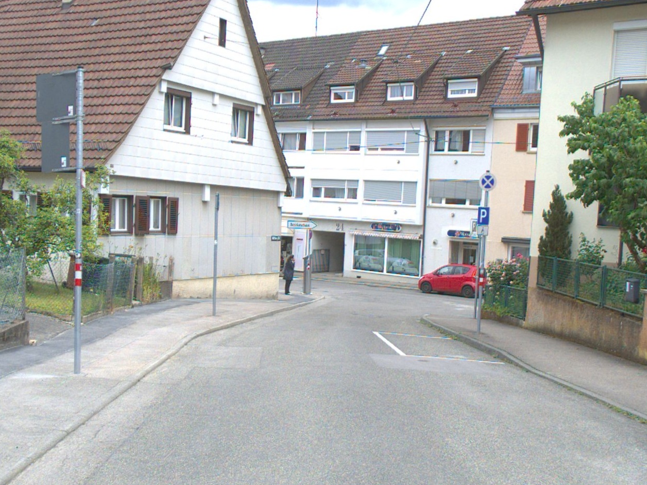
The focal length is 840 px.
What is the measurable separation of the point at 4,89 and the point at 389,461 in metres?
23.7

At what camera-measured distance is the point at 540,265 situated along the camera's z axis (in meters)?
21.2

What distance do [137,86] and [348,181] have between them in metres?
27.8

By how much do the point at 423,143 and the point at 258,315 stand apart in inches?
1060

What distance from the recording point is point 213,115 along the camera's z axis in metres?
26.1

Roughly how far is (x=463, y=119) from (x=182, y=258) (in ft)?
82.9

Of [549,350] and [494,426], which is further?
[549,350]

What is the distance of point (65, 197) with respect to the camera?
19.0 m

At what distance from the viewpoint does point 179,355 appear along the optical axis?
540 inches

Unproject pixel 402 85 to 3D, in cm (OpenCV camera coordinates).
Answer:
(455, -861, 4900)

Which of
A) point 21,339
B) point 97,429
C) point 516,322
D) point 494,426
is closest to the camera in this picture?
point 97,429

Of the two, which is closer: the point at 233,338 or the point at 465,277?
the point at 233,338

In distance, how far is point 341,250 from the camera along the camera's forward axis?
55550 millimetres

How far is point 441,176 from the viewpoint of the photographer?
156 feet

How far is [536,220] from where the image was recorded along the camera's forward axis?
70.5 feet

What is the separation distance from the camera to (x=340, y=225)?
51.6 metres

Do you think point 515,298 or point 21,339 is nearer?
point 21,339

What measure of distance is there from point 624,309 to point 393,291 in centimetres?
2749

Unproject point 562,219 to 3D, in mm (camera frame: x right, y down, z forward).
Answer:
(5763, -512, 20740)

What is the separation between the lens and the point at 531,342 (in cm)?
1799

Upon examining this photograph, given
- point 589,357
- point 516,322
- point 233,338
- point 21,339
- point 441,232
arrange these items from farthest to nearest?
point 441,232 > point 516,322 > point 233,338 > point 589,357 > point 21,339

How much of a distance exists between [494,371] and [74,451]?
8.41 meters

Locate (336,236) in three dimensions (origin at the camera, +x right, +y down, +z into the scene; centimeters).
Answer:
(85, -36, 5500)
